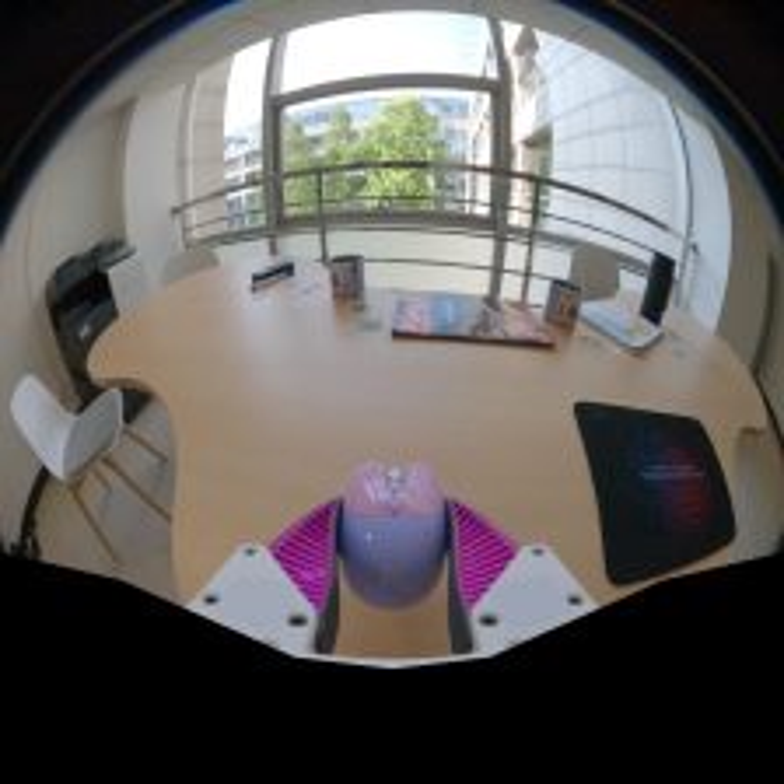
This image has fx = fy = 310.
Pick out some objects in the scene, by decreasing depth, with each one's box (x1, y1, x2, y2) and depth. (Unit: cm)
1. white chair: [161, 245, 217, 287]; 124.3 cm
2. white chair: [570, 245, 620, 301]; 116.2 cm
3. black stapler: [252, 262, 294, 287]; 77.0 cm
4. mug: [326, 256, 364, 301]; 57.5 cm
5. magazine: [581, 298, 665, 354]; 57.4 cm
6. magazine: [392, 290, 556, 346]; 54.8 cm
7. mug: [542, 280, 581, 326]; 48.8 cm

